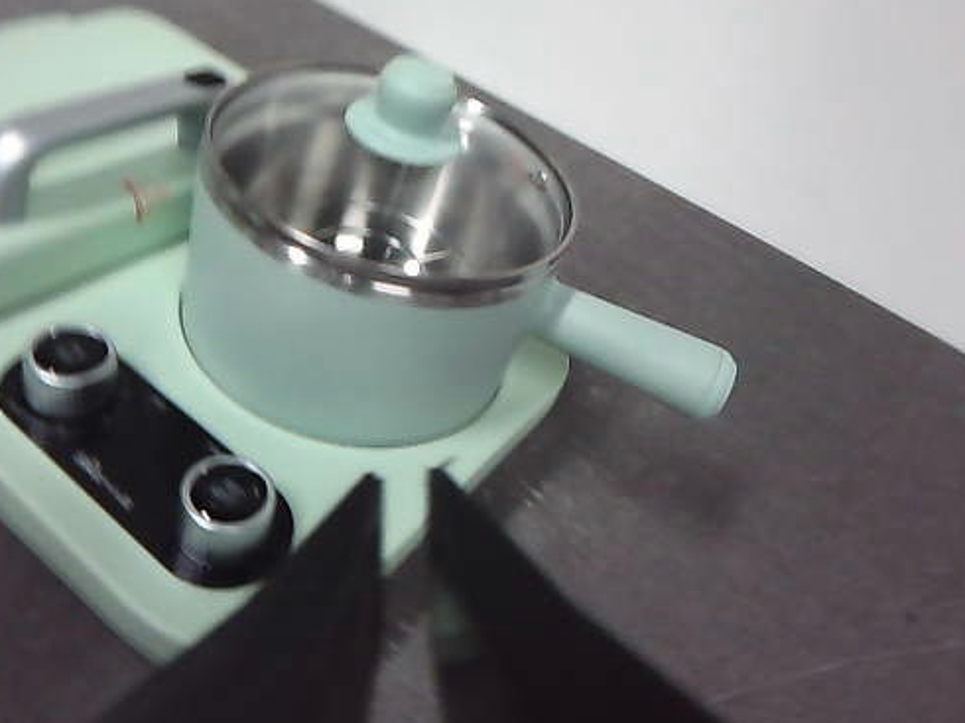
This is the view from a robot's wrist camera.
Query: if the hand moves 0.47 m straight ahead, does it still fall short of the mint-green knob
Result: no
